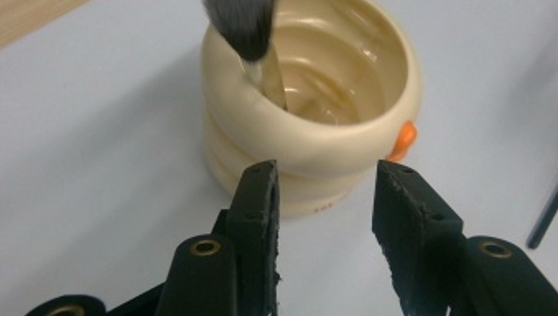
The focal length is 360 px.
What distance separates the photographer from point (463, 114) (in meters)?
0.285

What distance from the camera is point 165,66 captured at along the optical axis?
252mm

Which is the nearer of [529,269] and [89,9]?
[529,269]

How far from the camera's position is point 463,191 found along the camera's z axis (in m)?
0.255

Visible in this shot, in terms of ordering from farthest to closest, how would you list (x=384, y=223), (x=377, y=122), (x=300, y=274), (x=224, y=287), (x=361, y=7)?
(x=300, y=274)
(x=361, y=7)
(x=377, y=122)
(x=384, y=223)
(x=224, y=287)

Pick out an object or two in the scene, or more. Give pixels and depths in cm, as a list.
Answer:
- cup (318, 111): 24.1 cm

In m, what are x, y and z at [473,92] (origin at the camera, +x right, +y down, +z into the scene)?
(0.165, -0.055, 0.296)

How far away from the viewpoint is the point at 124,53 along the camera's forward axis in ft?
0.822

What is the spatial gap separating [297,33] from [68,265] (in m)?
0.175

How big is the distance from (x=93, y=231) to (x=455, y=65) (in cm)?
30.2

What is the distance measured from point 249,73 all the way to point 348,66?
0.304 ft

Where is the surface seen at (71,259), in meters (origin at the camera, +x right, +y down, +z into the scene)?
(-0.109, 0.054, 0.192)

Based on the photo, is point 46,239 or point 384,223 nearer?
point 384,223

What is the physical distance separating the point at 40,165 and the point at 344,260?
0.187 m

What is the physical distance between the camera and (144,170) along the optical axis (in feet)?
0.716

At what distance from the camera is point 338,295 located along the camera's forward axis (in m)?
0.209

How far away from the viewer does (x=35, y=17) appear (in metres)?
0.277

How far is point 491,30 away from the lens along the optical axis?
33.2cm
